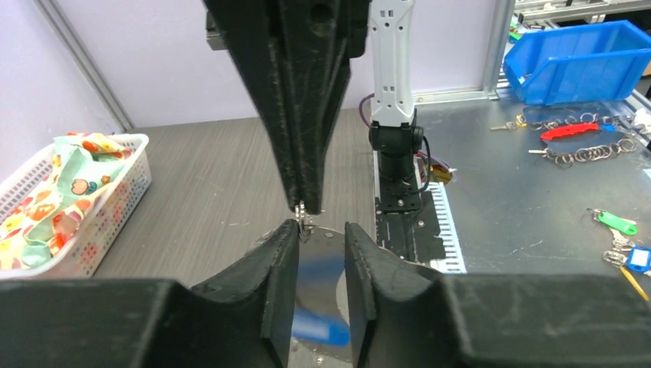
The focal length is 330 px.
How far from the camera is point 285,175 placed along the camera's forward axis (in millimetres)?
136

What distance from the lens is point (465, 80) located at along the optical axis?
0.826m

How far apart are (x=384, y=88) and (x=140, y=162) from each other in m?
0.519

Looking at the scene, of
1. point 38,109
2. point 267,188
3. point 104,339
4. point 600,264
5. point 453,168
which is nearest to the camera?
point 104,339

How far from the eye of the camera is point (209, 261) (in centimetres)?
57.3

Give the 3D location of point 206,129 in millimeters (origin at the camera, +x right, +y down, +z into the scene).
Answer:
(-323, -155, 897)

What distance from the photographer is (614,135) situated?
2.098 ft

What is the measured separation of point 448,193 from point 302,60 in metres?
0.545

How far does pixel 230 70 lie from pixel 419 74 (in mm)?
478

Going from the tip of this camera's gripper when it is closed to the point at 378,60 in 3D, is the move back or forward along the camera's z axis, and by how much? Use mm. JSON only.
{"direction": "forward", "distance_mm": 314}

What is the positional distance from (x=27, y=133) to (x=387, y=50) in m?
0.784

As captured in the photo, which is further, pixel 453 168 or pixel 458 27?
pixel 458 27

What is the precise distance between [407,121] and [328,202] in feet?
0.699

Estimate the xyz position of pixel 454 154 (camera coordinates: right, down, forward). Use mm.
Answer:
(265, -65, 676)

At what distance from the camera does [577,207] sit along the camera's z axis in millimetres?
536

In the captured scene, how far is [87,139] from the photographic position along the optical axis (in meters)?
0.685

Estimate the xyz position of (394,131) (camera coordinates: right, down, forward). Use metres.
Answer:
(0.112, -0.088, 0.535)

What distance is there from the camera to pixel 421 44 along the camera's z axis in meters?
0.773

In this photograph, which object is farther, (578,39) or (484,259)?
(578,39)

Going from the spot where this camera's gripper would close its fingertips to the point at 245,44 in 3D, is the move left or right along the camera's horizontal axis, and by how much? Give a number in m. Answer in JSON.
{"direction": "left", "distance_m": 0.024}

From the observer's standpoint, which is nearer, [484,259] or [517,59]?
[484,259]

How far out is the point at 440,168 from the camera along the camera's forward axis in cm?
64.8

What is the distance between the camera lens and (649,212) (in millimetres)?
511

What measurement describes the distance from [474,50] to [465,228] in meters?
0.467

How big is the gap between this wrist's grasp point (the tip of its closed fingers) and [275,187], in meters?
0.545

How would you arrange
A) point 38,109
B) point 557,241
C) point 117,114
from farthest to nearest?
point 117,114 > point 38,109 > point 557,241

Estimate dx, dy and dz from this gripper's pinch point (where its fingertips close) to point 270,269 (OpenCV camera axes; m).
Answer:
(-0.012, 0.004, -0.062)
